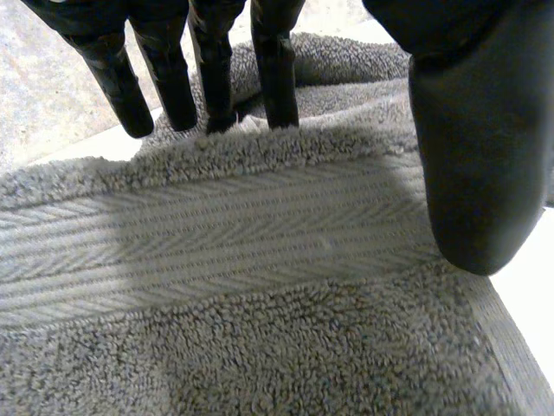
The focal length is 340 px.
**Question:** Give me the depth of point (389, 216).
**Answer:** 12.6 centimetres

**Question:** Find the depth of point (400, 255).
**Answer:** 12.3 centimetres

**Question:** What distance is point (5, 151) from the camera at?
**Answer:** 56.1 centimetres

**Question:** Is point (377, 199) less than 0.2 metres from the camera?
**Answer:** Yes

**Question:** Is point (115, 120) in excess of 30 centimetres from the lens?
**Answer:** Yes

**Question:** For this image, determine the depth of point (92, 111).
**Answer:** 60.9 centimetres

